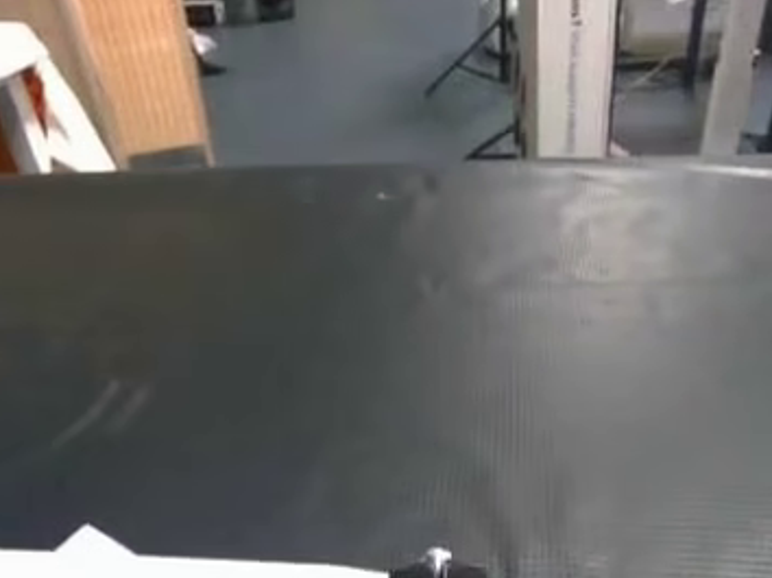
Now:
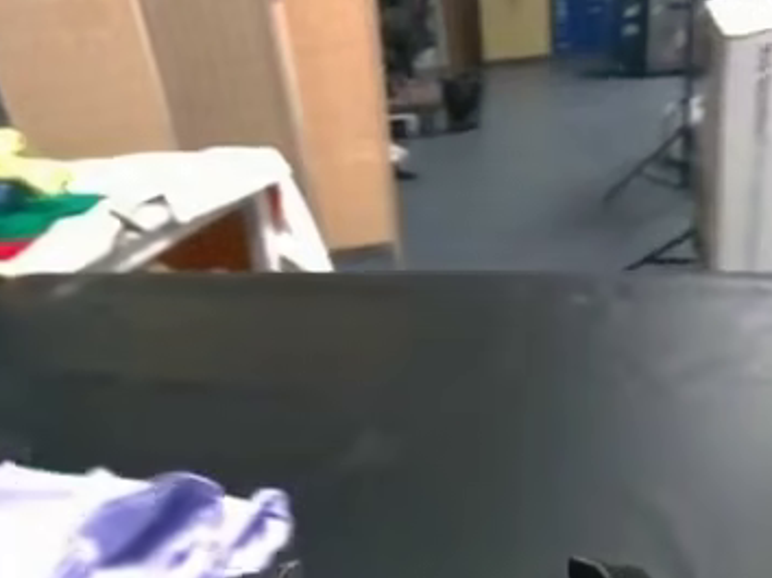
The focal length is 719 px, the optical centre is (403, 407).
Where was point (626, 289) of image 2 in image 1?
[434, 180]
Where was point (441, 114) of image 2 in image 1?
[250, 0]
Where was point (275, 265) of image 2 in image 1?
[46, 170]
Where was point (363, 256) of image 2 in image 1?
[166, 162]
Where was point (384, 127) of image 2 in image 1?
[180, 11]
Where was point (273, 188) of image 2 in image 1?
[31, 74]
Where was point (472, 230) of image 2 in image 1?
[289, 129]
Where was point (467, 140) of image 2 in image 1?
[280, 31]
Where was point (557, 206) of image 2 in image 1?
[377, 102]
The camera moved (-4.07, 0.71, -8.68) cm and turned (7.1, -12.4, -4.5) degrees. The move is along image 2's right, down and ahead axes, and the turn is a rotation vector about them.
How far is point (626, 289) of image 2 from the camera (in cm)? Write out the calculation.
In image 1: (434, 180)
Lens distortion: small
Without the rotation = (434, 180) rotated by (-7.1, 12.4, 4.5) degrees = (605, 278)
Parallax in x = 605 - 626 = -21 px
Pixels from centre = 605 - 403 = 202 px
Depth = (focal length * move right - pixels from centre * move ahead) / parallax = (719 * (-4.07) - 202 * (-8.68)) / (-21) = (-2926.33 - (-1753.36)) / (-21) = -1172.97 / (-21) = 55.9 cm
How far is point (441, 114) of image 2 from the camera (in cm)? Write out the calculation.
In image 1: (250, 0)
Lens distortion: small
Without the rotation = (250, 0) rotated by (-7.1, 12.4, 4.5) degrees = (439, 112)
Parallax in x = 439 - 441 = -2 px, too small to triangulate
Depth ~ 498.5 cm
